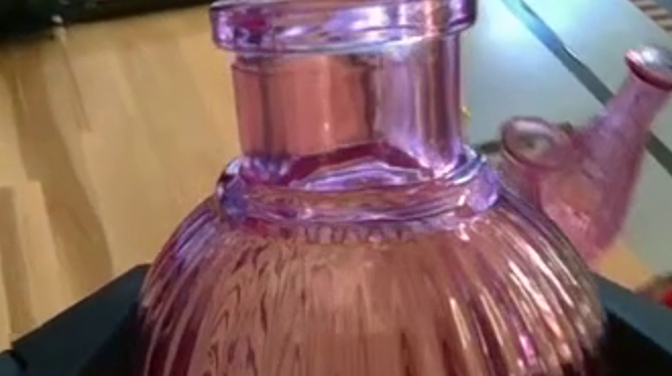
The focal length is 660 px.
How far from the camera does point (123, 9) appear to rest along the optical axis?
768mm

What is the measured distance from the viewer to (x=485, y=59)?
7.357ft

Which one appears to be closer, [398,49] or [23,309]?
[398,49]

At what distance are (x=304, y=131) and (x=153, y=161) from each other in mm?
591

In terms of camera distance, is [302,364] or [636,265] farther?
[636,265]

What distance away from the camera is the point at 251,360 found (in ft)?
0.207

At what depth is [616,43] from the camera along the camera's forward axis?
2.392 m

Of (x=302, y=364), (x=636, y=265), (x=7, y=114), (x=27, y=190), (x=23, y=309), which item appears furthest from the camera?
(x=7, y=114)

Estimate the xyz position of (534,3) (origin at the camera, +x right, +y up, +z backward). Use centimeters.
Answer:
(73.6, 69.2, -250.4)

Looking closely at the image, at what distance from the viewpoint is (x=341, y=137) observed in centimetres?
6.8

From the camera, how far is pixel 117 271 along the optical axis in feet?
1.797

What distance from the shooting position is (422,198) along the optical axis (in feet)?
0.226

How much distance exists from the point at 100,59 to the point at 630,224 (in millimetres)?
1566

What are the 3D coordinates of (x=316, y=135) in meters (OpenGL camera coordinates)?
(-0.002, 0.005, -0.068)

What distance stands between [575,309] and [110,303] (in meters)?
0.058

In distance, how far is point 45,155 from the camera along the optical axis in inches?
24.20

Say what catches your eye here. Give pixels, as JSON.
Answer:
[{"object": "pink ribbed glass vase", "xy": [375, 320]}]
